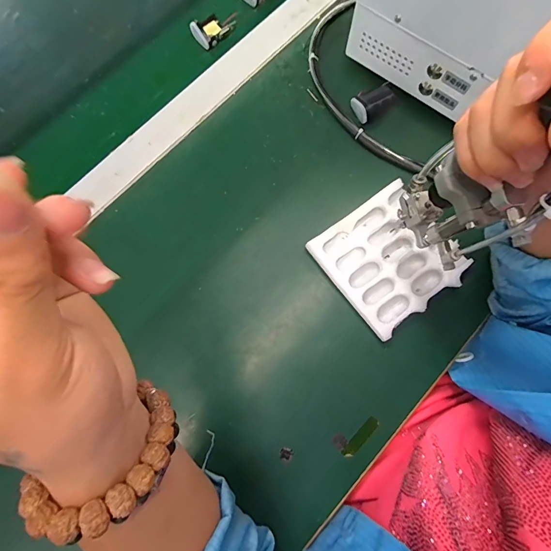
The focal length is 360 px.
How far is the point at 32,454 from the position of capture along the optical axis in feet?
0.414

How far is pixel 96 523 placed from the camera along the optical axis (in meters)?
0.149

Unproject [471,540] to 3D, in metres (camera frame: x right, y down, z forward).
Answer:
(0.129, 0.174, 0.234)

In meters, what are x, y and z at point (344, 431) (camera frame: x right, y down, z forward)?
(0.070, 0.156, 0.356)

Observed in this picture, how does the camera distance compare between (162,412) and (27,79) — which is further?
(27,79)

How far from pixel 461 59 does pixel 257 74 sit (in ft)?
0.789

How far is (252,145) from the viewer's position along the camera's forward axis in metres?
0.441

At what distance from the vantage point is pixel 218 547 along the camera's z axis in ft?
0.727

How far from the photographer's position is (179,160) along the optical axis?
0.437 metres

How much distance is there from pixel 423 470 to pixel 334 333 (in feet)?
0.492

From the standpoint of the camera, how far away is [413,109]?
448 millimetres

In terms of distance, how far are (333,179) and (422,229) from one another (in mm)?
152

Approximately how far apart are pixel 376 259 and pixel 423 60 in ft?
0.737

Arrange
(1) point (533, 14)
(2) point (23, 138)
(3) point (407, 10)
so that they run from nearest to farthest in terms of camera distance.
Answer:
(1) point (533, 14)
(3) point (407, 10)
(2) point (23, 138)

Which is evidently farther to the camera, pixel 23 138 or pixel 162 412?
pixel 23 138

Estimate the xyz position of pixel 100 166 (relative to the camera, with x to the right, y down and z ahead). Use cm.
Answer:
(-20.6, -12.9, 42.1)

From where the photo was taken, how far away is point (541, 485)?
226mm

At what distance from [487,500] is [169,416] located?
0.246 meters

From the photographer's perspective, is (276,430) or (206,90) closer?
(276,430)

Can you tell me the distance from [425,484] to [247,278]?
0.249 metres

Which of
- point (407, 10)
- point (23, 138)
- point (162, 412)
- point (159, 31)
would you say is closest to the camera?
point (162, 412)

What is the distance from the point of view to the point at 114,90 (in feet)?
1.546

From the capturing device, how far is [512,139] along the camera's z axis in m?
0.170
